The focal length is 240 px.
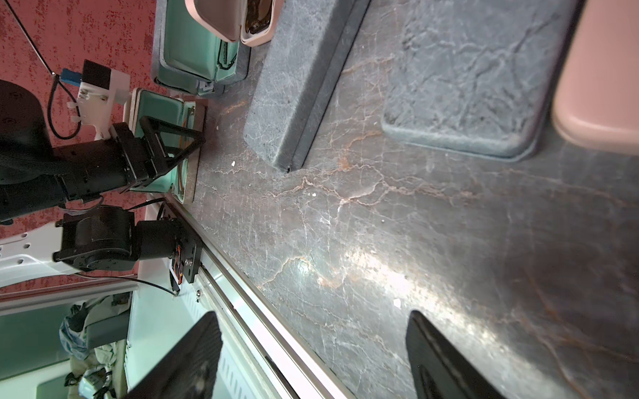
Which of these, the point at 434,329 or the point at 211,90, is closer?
the point at 434,329

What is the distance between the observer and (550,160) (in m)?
0.114

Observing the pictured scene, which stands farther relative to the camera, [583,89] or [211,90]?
[211,90]

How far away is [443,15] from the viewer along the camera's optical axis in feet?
0.381

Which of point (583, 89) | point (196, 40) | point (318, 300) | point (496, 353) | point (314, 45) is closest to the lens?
point (583, 89)

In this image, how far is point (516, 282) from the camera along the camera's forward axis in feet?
0.398

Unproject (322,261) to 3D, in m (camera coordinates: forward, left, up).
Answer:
(0.207, -0.002, -0.049)

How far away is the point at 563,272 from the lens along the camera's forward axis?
0.111 m

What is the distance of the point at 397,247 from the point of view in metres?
0.162

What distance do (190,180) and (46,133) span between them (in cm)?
20.6

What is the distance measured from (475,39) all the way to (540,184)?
69 millimetres

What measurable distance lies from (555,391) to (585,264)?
53 mm

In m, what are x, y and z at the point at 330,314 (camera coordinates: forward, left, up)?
(0.199, -0.009, -0.086)

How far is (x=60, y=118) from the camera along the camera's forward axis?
0.485m

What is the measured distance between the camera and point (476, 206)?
0.437 ft

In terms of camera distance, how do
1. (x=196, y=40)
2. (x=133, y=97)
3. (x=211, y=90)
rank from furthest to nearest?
(x=133, y=97), (x=211, y=90), (x=196, y=40)

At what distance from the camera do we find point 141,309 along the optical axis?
25.50 inches

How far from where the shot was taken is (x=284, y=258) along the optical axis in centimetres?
24.2

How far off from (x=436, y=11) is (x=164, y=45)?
0.311 meters

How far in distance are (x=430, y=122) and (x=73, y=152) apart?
13.51 inches

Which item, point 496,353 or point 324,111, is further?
point 324,111

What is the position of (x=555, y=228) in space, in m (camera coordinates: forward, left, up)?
(0.113, -0.105, -0.012)
